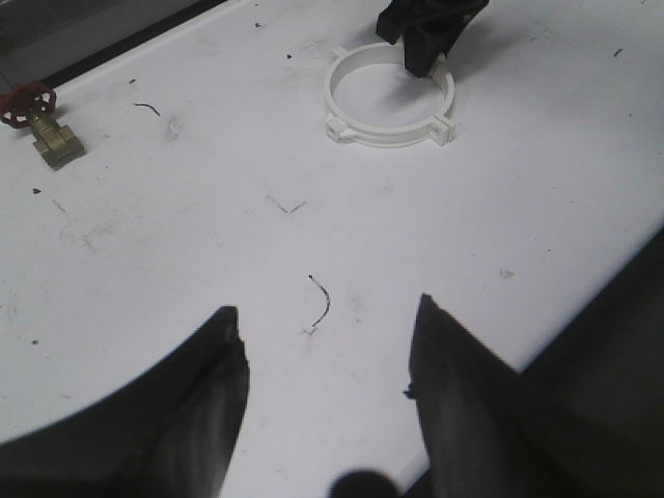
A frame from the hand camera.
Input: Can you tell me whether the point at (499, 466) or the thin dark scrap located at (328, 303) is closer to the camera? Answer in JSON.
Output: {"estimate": "point at (499, 466)"}
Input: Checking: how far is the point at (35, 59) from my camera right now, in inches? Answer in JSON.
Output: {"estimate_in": 19.5}
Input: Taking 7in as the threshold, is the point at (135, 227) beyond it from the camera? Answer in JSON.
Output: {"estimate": true}
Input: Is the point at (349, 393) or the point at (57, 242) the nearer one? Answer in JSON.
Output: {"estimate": "point at (349, 393)"}
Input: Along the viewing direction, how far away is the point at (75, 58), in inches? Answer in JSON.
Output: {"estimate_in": 20.7}
